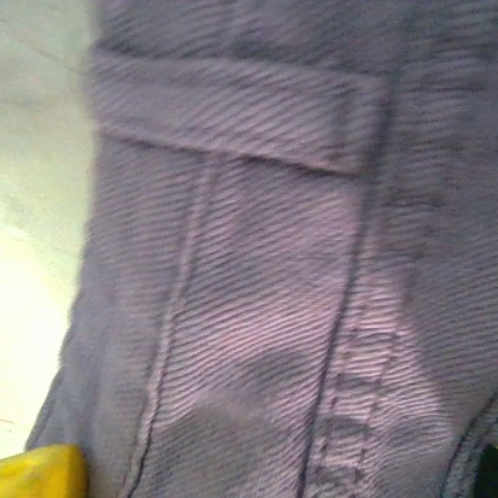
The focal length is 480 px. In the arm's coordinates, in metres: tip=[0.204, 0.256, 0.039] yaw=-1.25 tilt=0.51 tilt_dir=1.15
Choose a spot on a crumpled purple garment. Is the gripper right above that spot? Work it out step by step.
Crumpled purple garment: pixel (294, 265)
Spot straight below the gripper: (284, 469)
Error right in the picture ≈ 0.002 m
Error up in the picture ≈ 0.040 m
Picture right, in the arm's axes = (cos(yaw), sin(yaw)) = (cos(-1.25), sin(-1.25)) = (0.315, -0.949)
Picture up, in the arm's axes = (-sin(yaw), cos(yaw)) = (0.949, 0.315)
Move = error right × picture right + error up × picture up = 0.002 × (0.315, -0.949) + 0.040 × (0.949, 0.315) = (0.039, 0.011) m
New position = tip + move = (0.204, 0.256) + (0.039, 0.011) = (0.243, 0.267) m
Length of the move = √(0.039² + 0.011²) = 0.041 m
Lined up (within 0.02 m)? 0.041 ≥ 0.02, so no
